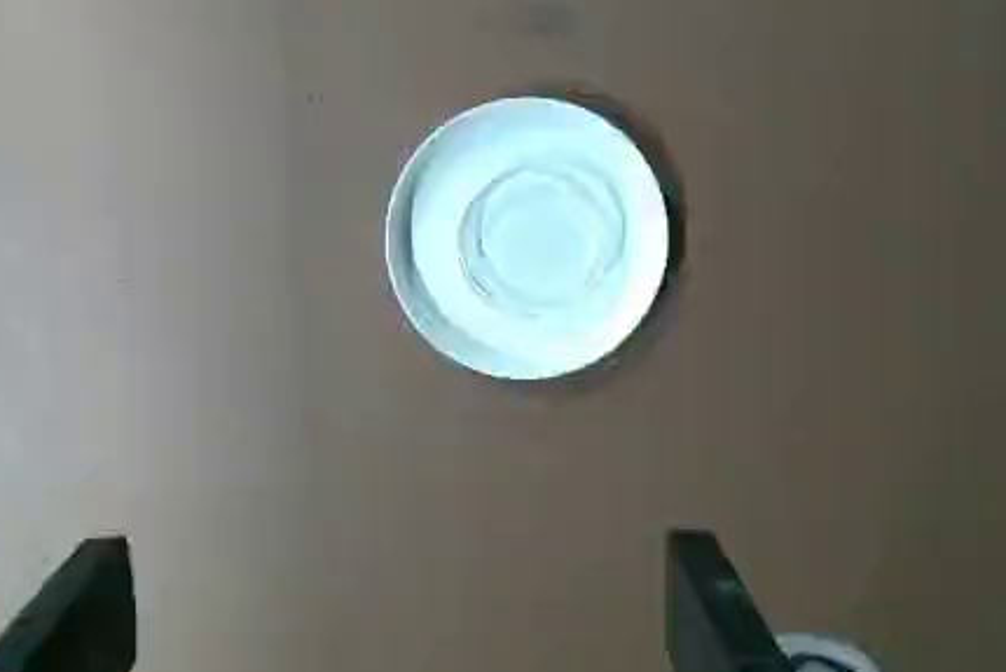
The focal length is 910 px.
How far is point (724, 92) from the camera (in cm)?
60.0
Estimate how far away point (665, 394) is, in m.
0.62
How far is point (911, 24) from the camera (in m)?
0.60
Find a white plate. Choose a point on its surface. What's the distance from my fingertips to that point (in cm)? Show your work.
Where the fingertips would meet: at (407, 541), depth ≈ 15.6 cm
White plate: at (529, 209), depth ≈ 60.2 cm
Ahead = object depth - fingertip depth = 60.2 - 15.6 = 44.6 cm
Right of the fingertips ≈ 5.7 cm
Down from the fingertips ≈ -6.4 cm
Straight-line distance = sqrt(ahead^2 + right^2 + down^2) = sqrt(44.6^2 + 5.7^2 + (-6.4)^2) = 45.4 cm
